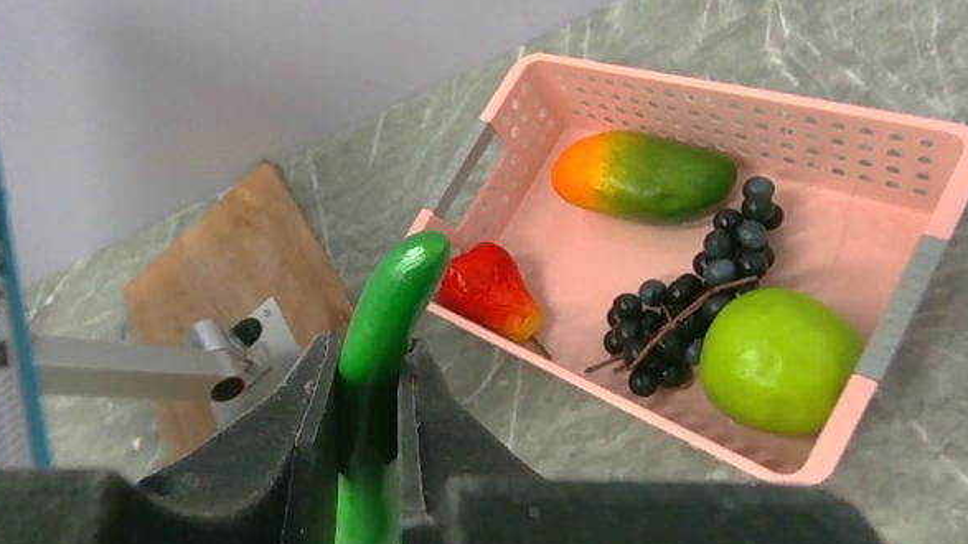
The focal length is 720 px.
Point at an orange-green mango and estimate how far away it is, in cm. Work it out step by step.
Pixel: (645, 175)
Endpoints: (555, 163), (729, 192)
Size in pixels = √((729 - 555)² + (192 - 163)²) = 176 px
Actual size ≈ 11.8 cm
Depth = focal length · actual size / size in pixels = 720 · 11.8 / 176 = 48.3 cm
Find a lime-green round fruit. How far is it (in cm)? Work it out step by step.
Pixel: (779, 358)
Endpoints: (741, 425), (810, 295)
Size in pixels = √((810 - 741)² + (425 - 295)²) = 147 px
Actual size ≈ 7.8 cm
Depth = focal length · actual size / size in pixels = 720 · 7.8 / 147 = 38.2 cm
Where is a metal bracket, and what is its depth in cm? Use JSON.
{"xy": [121, 363], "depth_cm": 49.5}
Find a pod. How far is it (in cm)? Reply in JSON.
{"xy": [385, 322], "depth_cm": 10.8}
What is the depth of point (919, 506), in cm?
36.7
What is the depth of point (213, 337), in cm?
58.6
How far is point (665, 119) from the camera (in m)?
0.503
